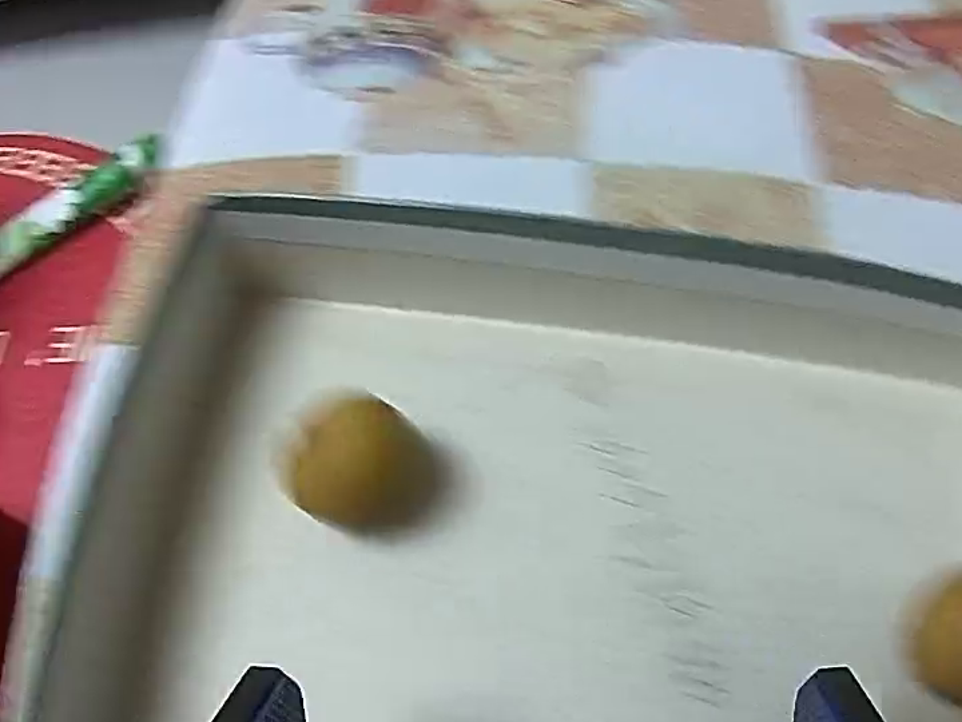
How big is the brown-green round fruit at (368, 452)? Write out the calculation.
True size: about 2.6 cm
Edge pixels: (330, 523), (393, 408)
Apparent size = sqrt((393 - 330)^2 + (523 - 408)^2) = 131 px
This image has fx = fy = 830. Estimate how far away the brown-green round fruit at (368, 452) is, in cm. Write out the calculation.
Distance from the camera = focal length * true size / apparent size = 830 * 2.6 / 131 = 16.5 cm
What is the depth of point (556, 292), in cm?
18.3
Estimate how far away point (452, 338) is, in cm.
19.0
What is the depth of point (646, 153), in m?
0.221
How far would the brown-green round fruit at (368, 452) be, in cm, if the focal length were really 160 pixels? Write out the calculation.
Distance from the camera = focal length * true size / apparent size = 160 * 2.6 / 131 = 3.2 cm
